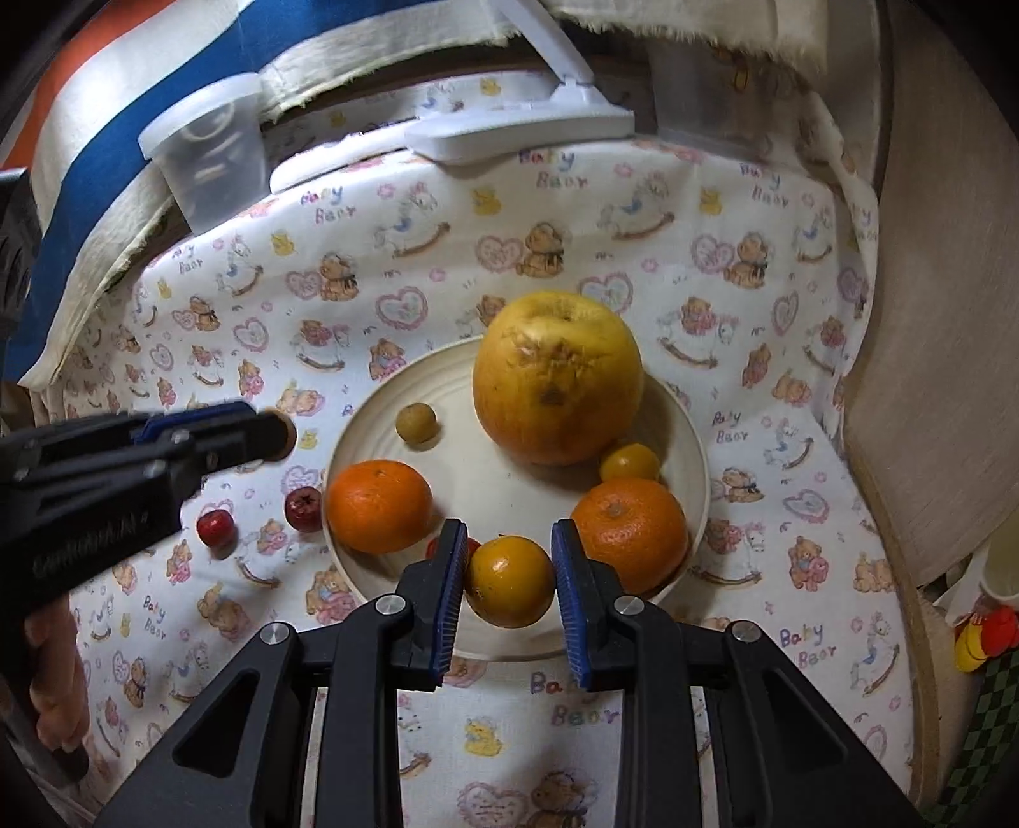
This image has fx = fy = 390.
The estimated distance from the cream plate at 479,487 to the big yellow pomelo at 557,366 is 7.9 cm.
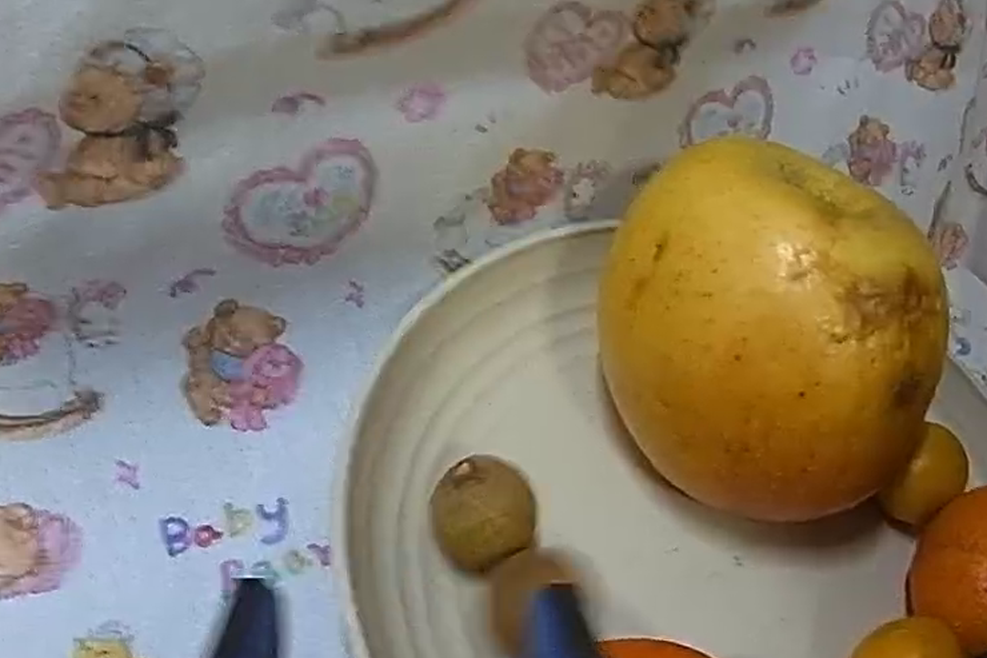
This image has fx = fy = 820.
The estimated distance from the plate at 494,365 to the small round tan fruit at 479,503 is 4.9 cm.
